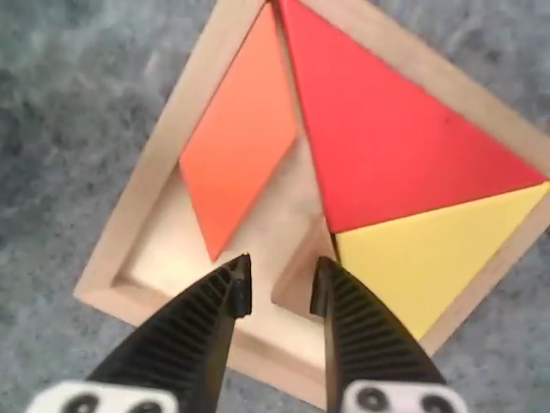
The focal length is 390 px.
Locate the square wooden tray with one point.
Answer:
[154, 199]

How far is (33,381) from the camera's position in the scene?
149 millimetres

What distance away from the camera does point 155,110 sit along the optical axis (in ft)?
0.383

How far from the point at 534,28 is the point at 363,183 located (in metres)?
0.066

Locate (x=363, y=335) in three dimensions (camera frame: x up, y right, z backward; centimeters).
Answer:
(-3.0, 1.9, -9.1)

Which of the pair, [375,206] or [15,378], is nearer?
[375,206]

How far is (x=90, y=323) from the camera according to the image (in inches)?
5.55

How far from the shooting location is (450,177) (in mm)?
116

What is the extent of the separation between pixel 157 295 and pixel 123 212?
3.3 cm

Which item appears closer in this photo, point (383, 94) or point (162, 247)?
point (383, 94)

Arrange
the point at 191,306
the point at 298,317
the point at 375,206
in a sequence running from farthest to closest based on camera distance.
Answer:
1. the point at 298,317
2. the point at 375,206
3. the point at 191,306

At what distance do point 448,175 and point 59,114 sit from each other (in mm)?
117

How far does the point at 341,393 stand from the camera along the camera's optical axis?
7.5 centimetres

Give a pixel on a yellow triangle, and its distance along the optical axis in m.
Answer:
(421, 258), 0.126 m

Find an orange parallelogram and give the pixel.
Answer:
(235, 160)

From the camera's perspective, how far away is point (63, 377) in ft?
0.487

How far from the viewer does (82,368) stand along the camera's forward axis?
0.483ft

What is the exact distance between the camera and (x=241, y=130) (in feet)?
0.362

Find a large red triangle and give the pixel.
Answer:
[387, 129]

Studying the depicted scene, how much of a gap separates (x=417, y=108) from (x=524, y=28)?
0.132 ft

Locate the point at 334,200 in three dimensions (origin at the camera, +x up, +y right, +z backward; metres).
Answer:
(0.002, 0.016, -0.118)
